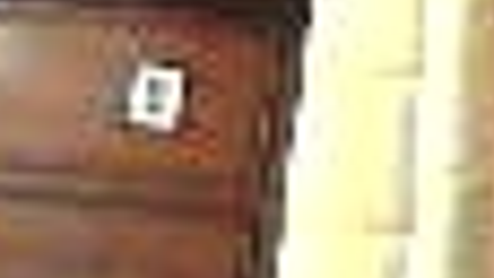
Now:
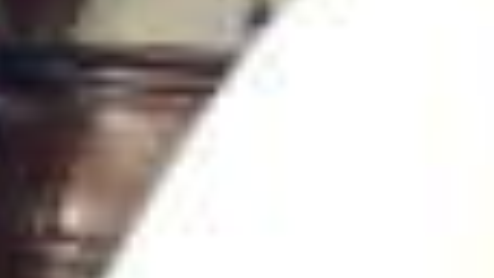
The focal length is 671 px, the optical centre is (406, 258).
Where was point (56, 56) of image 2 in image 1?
out of view
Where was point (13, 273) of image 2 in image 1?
out of view
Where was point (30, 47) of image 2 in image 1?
out of view
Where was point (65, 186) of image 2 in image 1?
out of view
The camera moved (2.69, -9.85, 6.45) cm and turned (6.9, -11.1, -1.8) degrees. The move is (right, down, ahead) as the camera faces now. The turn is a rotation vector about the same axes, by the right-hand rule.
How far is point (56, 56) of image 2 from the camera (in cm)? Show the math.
Match in image 1: out of view, so can't triangulate
Estimated depth ≈ 389.1 cm
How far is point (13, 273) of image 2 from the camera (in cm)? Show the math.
Match in image 1: out of view, so can't triangulate
Estimated depth ≈ 387.3 cm
